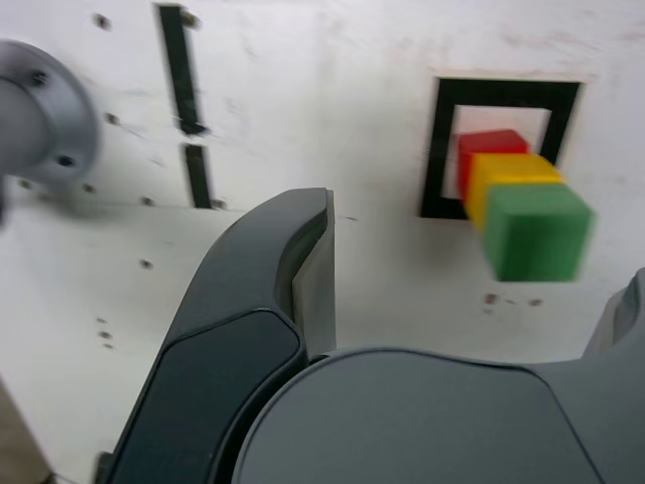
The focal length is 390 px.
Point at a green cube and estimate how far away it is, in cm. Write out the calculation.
Location: (538, 224)
Endpoints: (538, 185), (538, 280)
Size in pixels = 280 - 185 = 95 px
Actual size ~ 5.0 cm
Depth = focal length * actual size / size in pixels = 390 * 5.0 / 95 = 20.5 cm
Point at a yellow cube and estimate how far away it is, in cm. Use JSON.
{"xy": [494, 168], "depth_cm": 22.4}
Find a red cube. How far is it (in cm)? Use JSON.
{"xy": [502, 140], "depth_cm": 25.5}
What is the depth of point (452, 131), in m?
0.278
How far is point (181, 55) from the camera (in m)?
0.271
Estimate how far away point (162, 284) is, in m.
0.374
